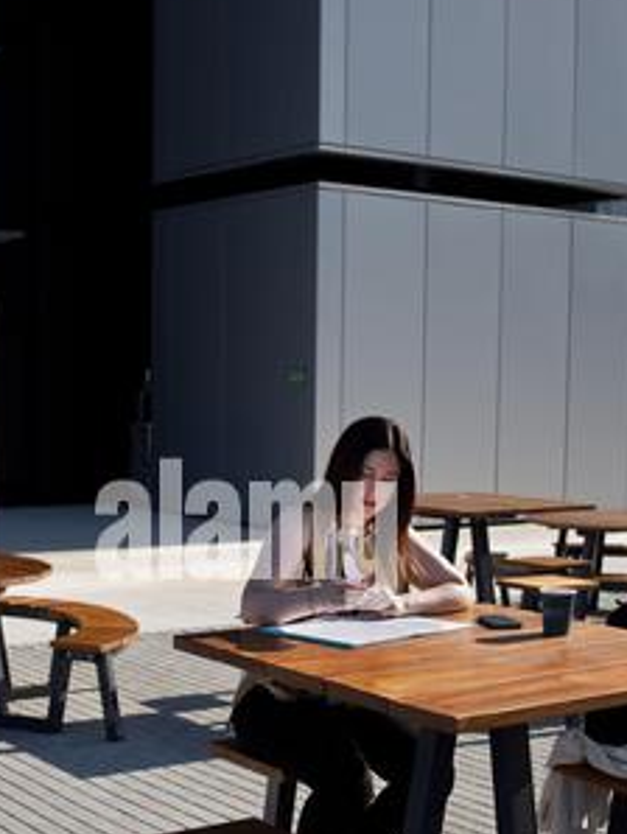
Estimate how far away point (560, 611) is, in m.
3.805
